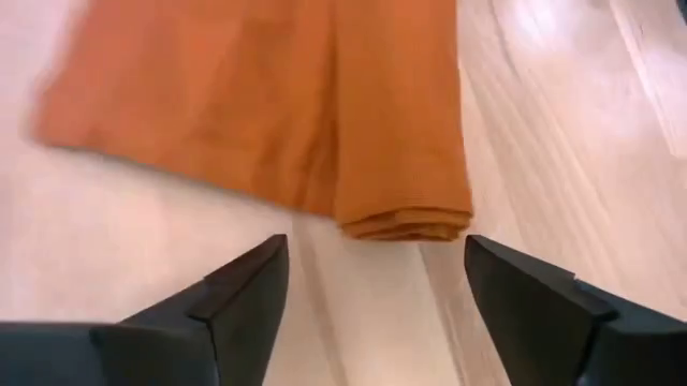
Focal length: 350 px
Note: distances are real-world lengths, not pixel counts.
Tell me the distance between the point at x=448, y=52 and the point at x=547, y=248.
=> 9.3 centimetres
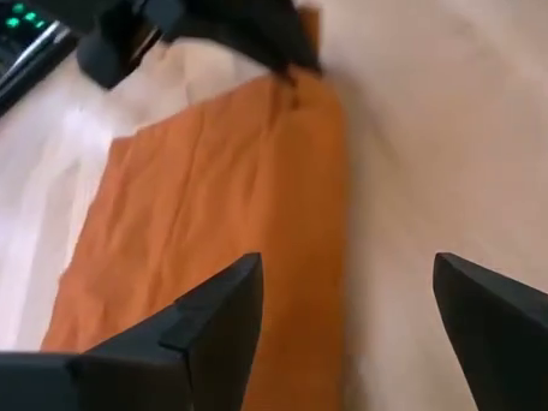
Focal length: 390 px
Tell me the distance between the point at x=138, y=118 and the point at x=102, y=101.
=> 9.7 centimetres
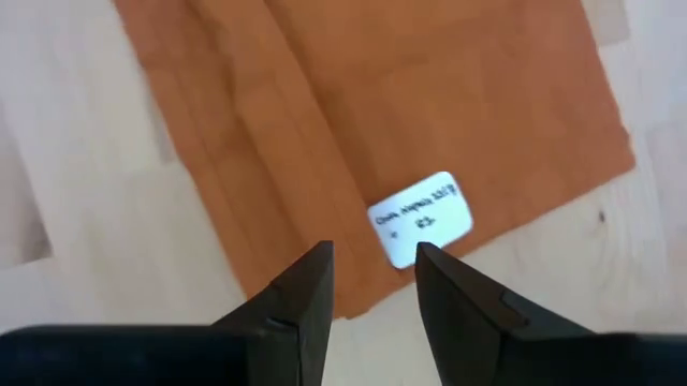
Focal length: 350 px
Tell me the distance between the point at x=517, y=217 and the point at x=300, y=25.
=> 15.5 centimetres
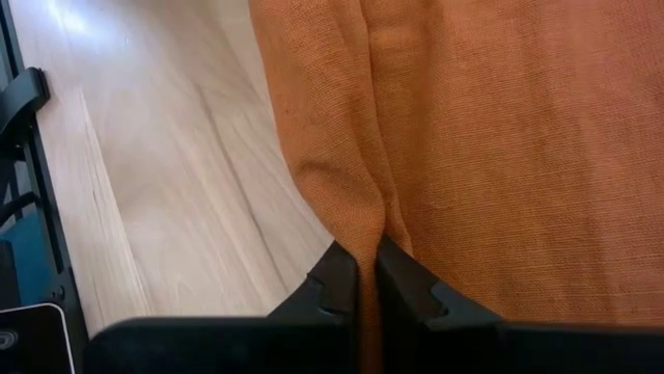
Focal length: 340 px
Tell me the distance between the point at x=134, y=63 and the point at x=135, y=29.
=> 1.9 centimetres
